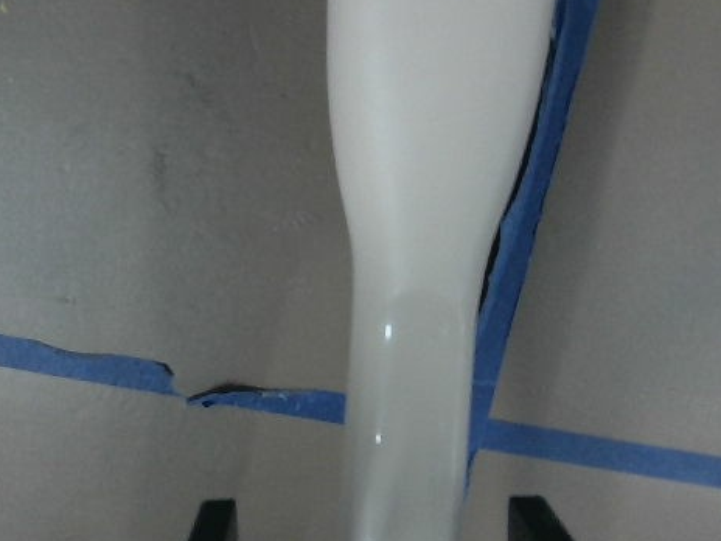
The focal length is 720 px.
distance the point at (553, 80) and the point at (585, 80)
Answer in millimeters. 7 mm
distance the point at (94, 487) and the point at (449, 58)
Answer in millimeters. 166 mm
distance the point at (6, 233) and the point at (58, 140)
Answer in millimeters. 30 mm
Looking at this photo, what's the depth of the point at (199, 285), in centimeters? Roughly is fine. 19 cm
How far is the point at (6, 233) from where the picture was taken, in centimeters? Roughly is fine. 19 cm
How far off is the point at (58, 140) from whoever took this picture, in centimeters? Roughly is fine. 18 cm
